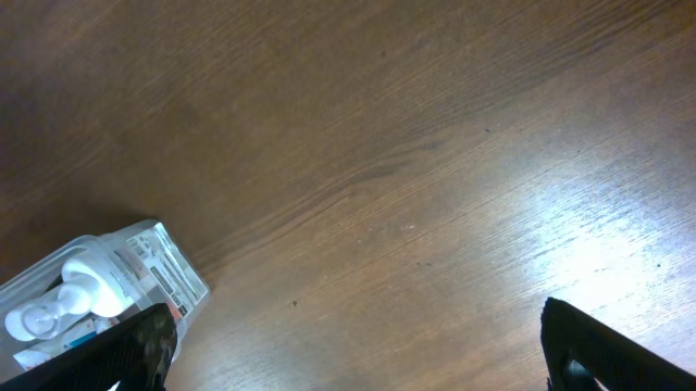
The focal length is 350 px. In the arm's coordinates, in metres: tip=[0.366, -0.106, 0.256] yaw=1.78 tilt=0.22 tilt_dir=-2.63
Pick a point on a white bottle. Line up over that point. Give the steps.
White bottle: pixel (90, 292)
Going straight down, the gripper lands at: (364, 172)
Error right in the picture: about -0.219 m
Error up in the picture: about -0.084 m
Picture right, in the arm's axes = (cos(yaw), sin(yaw)) = (cos(1.78), sin(1.78)) = (-0.208, 0.978)
Picture up, in the arm's axes = (-sin(yaw), cos(yaw)) = (-0.978, -0.208)
Move = error right * picture right + error up * picture up = -0.219 * (-0.208, 0.978) + (-0.084) * (-0.978, -0.208) = (0.128, -0.197) m
New position = tip + move = (0.366, -0.106) + (0.128, -0.197) = (0.494, -0.303) m
Distance to move = sqrt(0.128^2 + (-0.197)^2) = 0.235 m
Lined up already (within 0.02 m)? 0.235 >= 0.02, so no
